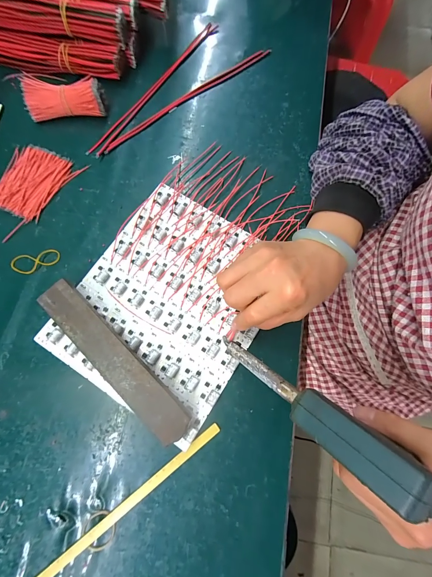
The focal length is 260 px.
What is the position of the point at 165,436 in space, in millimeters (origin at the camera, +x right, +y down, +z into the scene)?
(-47, 138, 242)

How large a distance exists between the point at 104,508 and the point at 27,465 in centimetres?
8.9

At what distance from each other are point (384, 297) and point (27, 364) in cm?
40.0

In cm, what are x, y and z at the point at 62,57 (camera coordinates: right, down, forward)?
(-21.9, -33.0, 37.1)

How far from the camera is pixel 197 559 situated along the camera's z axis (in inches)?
9.42

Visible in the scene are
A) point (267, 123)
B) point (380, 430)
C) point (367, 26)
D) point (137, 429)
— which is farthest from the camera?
point (367, 26)

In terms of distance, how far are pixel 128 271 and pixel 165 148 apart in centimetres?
17.9

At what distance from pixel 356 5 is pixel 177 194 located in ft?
4.25

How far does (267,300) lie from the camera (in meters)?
0.22

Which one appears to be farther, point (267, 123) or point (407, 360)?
point (267, 123)

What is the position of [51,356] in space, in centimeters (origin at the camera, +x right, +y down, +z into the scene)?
(-18.0, 7.4, 28.4)

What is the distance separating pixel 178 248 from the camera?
1.014 ft

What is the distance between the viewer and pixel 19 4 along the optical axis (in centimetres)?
34.5

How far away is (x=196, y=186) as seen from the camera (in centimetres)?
34.2

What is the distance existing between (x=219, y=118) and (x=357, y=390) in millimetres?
425

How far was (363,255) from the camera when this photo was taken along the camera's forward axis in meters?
0.31

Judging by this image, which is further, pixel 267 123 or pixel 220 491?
pixel 267 123

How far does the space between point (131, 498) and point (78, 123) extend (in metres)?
0.47

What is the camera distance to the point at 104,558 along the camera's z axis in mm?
241

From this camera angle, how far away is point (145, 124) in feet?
1.20

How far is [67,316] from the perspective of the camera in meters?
0.27

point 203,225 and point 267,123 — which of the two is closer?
point 203,225

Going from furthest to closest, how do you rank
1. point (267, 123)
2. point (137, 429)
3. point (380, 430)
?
point (267, 123)
point (137, 429)
point (380, 430)
